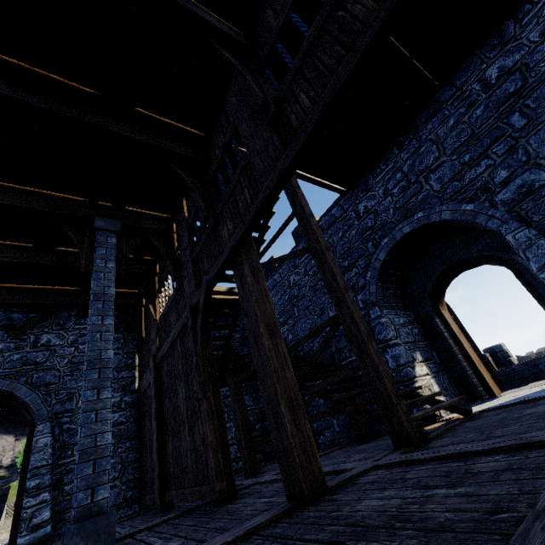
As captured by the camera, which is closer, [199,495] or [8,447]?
[199,495]

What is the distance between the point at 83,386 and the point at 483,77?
29.3 ft

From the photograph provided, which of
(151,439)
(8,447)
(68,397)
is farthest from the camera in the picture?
(8,447)

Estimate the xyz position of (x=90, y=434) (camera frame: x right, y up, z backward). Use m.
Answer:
(-2.51, -2.24, -3.76)

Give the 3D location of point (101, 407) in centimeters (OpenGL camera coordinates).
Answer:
(-251, -198, -400)

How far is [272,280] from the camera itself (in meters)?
10.7

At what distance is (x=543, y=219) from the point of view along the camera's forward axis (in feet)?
14.5

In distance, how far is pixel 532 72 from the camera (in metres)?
4.70

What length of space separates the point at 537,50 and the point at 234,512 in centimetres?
844

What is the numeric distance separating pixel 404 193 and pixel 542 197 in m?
2.44

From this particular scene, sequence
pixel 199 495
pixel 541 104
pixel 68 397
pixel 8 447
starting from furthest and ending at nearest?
pixel 8 447 → pixel 68 397 → pixel 541 104 → pixel 199 495

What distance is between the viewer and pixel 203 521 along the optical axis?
10.8 ft

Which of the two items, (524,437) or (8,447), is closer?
(524,437)

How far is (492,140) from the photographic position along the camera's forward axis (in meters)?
5.10

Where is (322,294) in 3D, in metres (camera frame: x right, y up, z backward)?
(1.54, -0.67, -8.41)

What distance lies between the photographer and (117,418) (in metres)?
8.07

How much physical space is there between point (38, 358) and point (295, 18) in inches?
399

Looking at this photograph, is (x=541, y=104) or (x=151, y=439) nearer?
(x=541, y=104)

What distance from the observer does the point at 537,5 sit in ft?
15.5

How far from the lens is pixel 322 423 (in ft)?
26.1

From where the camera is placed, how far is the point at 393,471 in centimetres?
276

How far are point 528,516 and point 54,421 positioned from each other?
979 cm

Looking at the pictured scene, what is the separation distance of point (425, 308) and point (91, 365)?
7.42 metres
